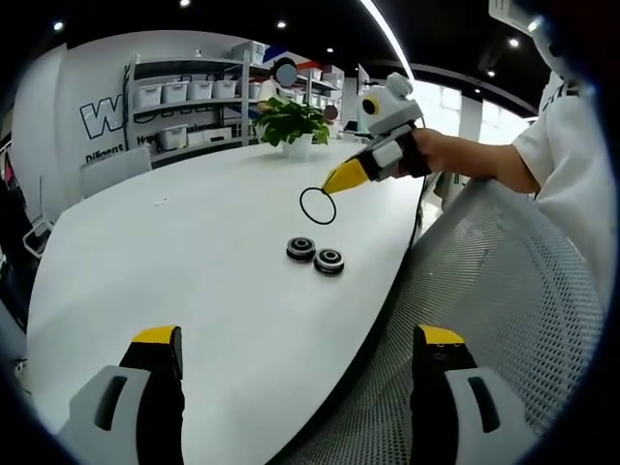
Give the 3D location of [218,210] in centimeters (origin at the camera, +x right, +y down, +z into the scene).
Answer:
(-19.3, -5.7, 42.6)

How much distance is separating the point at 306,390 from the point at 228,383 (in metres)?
0.07

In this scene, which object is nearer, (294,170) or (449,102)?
(294,170)

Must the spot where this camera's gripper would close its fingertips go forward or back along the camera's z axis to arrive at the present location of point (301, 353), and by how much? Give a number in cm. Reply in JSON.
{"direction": "forward", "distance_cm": 6.1}

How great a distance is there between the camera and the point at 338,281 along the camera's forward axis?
26.5 centimetres

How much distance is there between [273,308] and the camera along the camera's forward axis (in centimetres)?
22.2

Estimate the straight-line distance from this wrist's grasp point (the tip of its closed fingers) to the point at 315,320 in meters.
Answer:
0.10

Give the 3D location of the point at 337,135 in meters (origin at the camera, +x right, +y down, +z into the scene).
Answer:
(0.367, -1.152, 2.118)

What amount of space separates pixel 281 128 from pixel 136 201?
67.4 centimetres

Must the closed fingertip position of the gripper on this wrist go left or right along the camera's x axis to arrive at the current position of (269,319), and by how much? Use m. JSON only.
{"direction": "left", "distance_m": 0.042}

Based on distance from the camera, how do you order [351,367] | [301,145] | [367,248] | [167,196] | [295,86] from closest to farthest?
[351,367]
[367,248]
[167,196]
[301,145]
[295,86]

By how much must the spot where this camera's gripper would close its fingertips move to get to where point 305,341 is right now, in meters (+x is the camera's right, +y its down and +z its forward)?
(-0.003, 0.048, 0.073)

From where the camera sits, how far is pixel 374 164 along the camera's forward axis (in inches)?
7.90

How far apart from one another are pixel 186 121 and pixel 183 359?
2.96m

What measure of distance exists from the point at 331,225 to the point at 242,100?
99.42 inches

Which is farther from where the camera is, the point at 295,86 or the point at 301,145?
the point at 295,86

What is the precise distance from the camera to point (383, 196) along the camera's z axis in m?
0.56

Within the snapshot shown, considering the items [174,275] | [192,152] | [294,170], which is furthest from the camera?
[192,152]

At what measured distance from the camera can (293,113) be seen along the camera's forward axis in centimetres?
80.0

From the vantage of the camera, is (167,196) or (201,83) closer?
(167,196)

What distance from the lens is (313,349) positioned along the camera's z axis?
18.1 centimetres

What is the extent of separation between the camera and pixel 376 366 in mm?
164

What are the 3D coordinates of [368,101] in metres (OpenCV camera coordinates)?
(0.081, -0.172, 0.212)

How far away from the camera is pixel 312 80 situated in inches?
120.17

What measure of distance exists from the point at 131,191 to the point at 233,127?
248.3 cm

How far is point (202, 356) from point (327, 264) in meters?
0.19

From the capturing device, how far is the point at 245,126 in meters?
2.35
